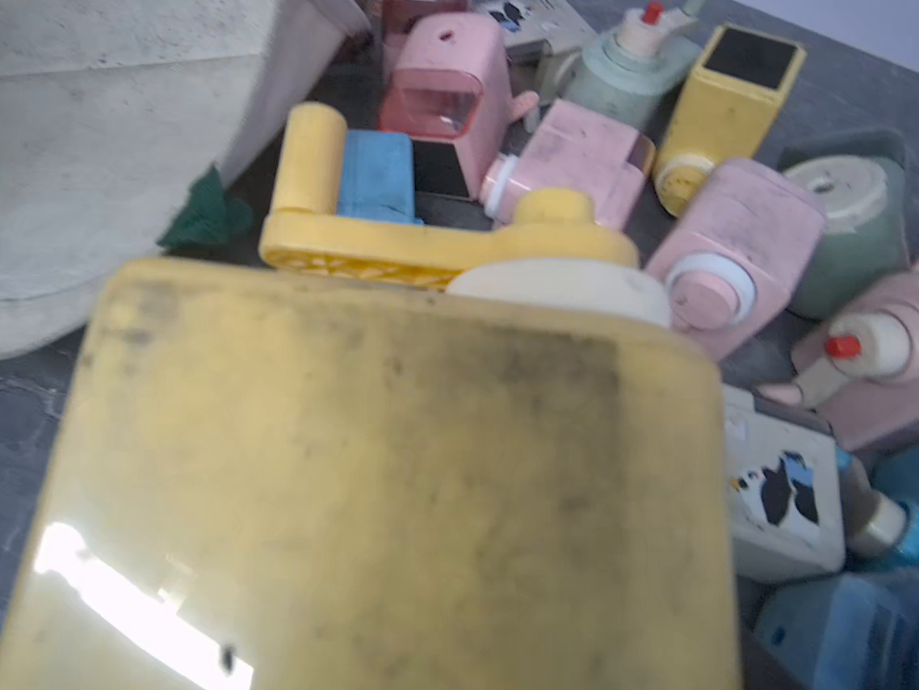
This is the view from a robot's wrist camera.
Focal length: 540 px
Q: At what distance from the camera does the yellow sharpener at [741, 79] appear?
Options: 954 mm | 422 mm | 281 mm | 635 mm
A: 281 mm
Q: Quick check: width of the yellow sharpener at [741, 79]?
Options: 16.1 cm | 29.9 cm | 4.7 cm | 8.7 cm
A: 4.7 cm
